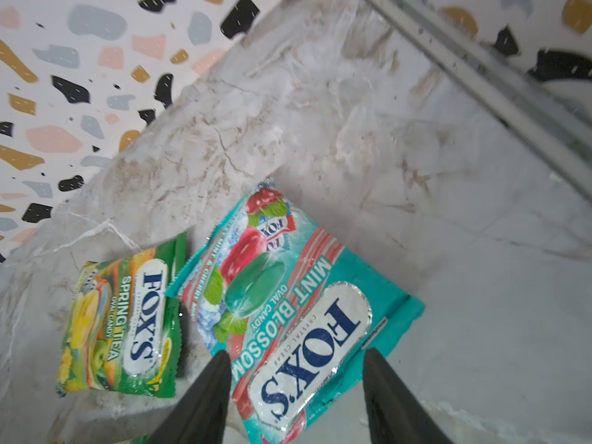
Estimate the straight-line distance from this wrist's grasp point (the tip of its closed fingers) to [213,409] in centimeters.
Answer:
3.1

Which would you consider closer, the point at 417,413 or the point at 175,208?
the point at 417,413

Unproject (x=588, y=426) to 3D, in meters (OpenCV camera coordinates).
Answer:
(0.134, 0.087, 0.114)

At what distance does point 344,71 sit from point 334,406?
26.0 centimetres

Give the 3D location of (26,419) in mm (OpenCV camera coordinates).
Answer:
(-329, 225, 305)

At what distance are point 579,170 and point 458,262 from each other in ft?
0.287

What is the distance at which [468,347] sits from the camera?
0.140m

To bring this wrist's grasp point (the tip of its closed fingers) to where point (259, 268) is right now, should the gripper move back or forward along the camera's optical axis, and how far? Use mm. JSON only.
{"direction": "forward", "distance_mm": 81}

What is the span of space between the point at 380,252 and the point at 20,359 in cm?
50.5

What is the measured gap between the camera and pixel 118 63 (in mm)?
340

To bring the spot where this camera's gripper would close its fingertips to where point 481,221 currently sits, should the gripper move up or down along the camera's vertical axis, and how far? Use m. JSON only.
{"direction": "up", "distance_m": 0.050}

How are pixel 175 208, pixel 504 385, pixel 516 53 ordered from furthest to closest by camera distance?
pixel 175 208
pixel 516 53
pixel 504 385

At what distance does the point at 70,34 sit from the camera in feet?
0.989

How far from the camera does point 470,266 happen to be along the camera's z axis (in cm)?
15.0

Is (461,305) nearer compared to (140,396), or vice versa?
(461,305)

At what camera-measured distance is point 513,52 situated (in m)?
0.211

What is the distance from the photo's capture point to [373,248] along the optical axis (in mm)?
178

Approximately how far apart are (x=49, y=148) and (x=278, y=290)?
1.539 feet

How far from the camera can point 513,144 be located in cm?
15.8

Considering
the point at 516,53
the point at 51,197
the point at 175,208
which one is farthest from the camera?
the point at 51,197

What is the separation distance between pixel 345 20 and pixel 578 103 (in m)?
0.210

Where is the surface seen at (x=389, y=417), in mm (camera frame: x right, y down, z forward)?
(26, 51, 69)

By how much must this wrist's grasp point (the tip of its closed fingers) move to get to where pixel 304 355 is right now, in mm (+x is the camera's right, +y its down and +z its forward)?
(6, 25, 55)

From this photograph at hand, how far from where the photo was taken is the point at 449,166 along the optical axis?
0.564 feet

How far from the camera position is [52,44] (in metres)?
0.303

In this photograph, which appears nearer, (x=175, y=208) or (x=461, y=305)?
(x=461, y=305)

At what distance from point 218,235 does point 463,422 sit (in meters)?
0.192
